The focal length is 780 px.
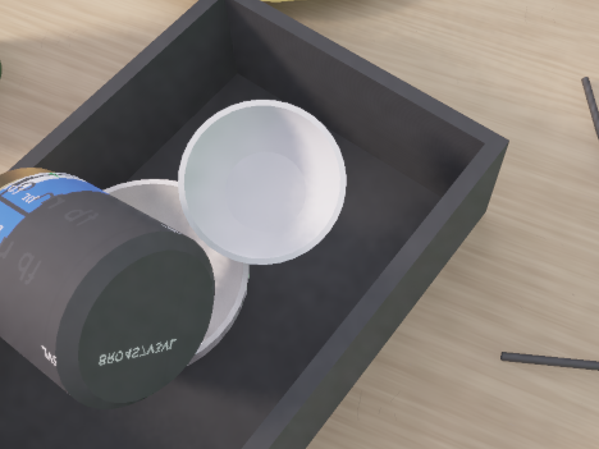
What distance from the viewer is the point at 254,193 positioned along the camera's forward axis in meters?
0.419

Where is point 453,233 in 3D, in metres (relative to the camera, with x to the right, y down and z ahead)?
(0.084, 0.005, 0.420)

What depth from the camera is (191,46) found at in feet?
1.535

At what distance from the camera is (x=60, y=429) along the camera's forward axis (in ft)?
1.364

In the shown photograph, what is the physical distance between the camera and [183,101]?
19.44 inches

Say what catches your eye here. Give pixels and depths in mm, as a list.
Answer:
- jar (81,284): 294 mm
- bowl (261,182): 420 mm

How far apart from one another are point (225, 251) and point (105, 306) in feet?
0.316

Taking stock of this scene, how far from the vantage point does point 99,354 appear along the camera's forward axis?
0.306 metres

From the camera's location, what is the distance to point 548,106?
1.666 ft

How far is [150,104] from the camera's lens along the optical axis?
0.466 meters

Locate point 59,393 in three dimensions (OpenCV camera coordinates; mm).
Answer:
(-130, 92, 425)

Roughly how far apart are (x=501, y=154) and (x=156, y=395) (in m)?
0.225

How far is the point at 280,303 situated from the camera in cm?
44.5
